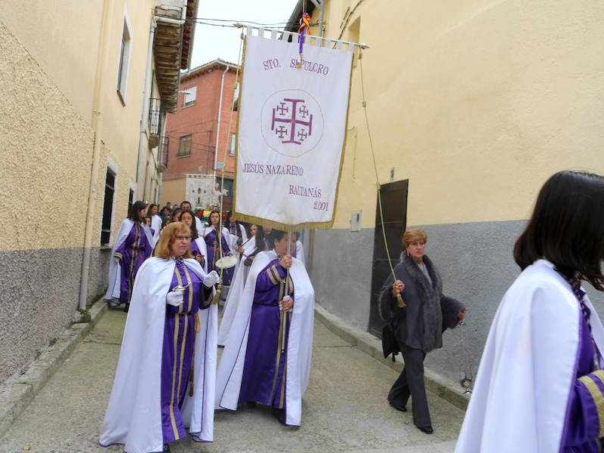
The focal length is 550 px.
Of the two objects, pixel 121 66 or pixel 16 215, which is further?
pixel 121 66

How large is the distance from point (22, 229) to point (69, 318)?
2618 mm

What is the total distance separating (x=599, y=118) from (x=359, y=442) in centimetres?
322

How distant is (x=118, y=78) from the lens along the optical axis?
31.2ft

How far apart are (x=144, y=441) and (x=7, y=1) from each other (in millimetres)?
3170

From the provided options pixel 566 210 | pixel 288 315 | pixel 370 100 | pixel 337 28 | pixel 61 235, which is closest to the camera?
pixel 566 210

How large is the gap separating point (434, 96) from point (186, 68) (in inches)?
577

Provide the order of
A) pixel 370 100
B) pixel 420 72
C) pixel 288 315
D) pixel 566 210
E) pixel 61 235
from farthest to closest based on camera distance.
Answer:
pixel 370 100 > pixel 420 72 > pixel 61 235 > pixel 288 315 > pixel 566 210

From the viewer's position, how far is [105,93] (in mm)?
7641

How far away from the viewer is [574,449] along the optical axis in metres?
1.68

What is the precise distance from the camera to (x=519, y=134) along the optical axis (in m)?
5.12

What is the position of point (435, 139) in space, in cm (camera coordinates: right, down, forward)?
(163, -107, 663)

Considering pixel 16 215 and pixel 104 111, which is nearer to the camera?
pixel 16 215

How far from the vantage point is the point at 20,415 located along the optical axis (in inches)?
170

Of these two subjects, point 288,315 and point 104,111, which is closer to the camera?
point 288,315

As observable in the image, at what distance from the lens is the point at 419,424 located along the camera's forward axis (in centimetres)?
475

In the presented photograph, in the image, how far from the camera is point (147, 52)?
13.1m

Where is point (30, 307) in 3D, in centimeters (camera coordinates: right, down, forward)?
(-245, 73, 500)

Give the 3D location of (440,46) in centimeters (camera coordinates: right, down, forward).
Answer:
(171, -223, 671)

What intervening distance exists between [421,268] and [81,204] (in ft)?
14.4

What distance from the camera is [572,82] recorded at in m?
4.51

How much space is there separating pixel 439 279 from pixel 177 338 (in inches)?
94.8

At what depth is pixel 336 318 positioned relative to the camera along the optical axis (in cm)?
976
